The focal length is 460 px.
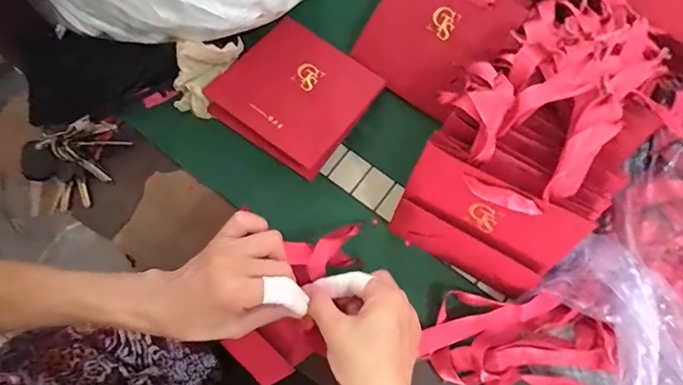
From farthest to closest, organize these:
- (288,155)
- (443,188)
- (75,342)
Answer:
(75,342) > (288,155) > (443,188)

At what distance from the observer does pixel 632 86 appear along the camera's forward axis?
39.4cm

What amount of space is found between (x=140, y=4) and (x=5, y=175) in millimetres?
840

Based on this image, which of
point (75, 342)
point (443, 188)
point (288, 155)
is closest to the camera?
point (443, 188)

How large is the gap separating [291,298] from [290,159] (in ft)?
0.55

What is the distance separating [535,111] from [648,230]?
170 millimetres

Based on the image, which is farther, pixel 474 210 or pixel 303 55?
pixel 303 55

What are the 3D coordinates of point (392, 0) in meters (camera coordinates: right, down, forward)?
(0.054, -0.205, 0.495)

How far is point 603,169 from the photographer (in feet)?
1.21

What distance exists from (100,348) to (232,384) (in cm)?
15.3

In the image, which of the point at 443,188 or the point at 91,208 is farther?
the point at 91,208

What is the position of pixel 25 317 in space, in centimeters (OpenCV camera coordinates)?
(-25.2, 10.0, 36.9)

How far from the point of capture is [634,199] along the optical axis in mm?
446

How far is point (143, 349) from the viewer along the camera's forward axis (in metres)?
0.53

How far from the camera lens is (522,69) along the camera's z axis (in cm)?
37.8

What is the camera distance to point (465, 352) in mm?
428

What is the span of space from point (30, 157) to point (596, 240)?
0.56 meters

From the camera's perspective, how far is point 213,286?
1.095 ft

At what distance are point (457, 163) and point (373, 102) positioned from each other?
0.585ft

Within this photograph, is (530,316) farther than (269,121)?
No

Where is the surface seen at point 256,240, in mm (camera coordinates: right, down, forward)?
(-68, 38, 368)

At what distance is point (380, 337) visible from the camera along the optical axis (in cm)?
32.9

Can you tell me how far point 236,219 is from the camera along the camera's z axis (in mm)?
362
